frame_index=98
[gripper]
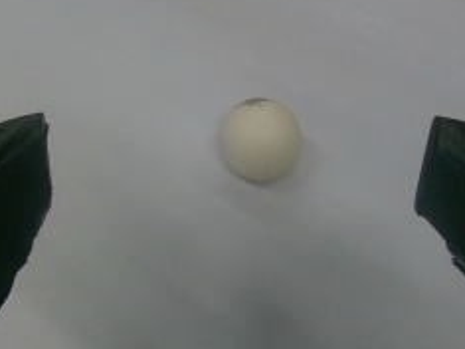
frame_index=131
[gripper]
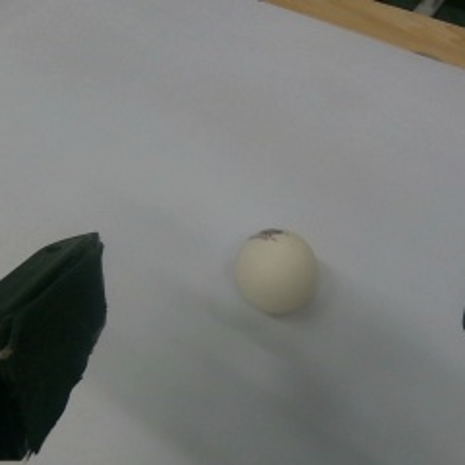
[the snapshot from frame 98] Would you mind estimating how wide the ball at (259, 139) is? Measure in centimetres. 4.0 centimetres
